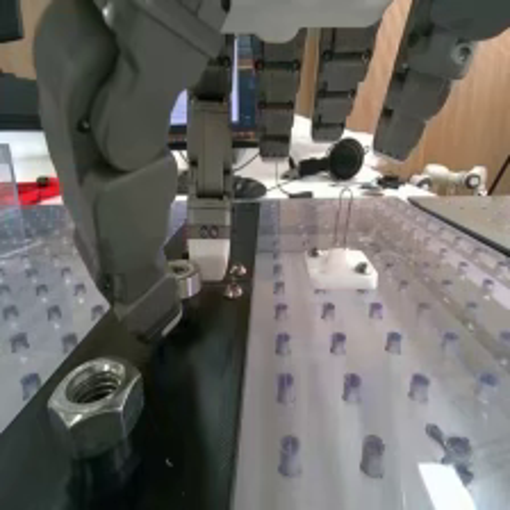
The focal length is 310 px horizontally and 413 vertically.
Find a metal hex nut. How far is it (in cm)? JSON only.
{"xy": [96, 408], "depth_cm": 6.9}
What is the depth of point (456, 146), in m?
2.498
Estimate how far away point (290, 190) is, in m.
0.830
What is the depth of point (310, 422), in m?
0.100
